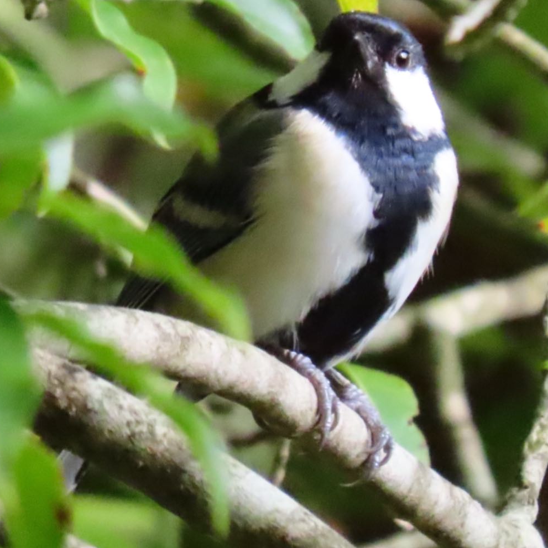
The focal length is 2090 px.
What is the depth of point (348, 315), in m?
0.394
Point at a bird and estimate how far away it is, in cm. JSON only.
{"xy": [320, 205], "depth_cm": 38.0}
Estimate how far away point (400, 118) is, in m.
0.405
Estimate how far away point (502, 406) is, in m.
0.550
